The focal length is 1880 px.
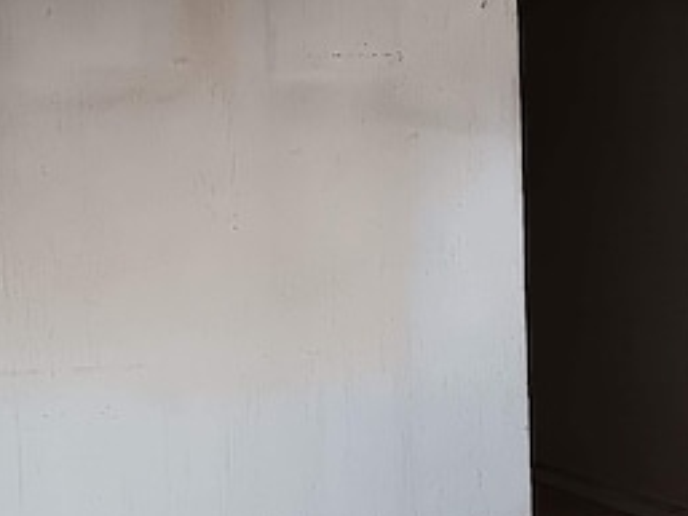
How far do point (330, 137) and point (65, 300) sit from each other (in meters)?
1.06

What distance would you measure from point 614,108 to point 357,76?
6.57 ft

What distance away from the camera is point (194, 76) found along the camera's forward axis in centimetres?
624

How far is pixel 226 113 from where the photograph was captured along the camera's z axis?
6285 millimetres

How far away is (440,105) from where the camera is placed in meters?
6.56

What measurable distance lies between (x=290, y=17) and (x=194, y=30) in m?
0.34

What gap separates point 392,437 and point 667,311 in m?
1.78

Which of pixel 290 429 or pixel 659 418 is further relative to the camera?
pixel 659 418

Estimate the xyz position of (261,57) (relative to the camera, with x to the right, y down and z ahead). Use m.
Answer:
(-0.28, -0.67, 6.32)

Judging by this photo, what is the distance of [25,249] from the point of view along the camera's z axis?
6065 millimetres

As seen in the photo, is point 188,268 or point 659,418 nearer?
point 188,268

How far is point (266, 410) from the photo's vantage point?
637 cm

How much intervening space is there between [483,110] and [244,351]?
1.21 metres

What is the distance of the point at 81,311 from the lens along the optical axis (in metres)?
6.13

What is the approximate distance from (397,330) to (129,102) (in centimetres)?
122

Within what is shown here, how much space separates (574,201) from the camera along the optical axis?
852 centimetres

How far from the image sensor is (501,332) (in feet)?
21.9

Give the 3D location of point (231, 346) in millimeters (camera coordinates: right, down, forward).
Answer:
(-377, 297, 6315)

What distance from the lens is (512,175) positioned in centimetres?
666

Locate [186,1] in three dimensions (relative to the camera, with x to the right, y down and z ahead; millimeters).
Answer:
(-520, -847, 6230)

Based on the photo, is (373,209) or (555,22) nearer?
(373,209)
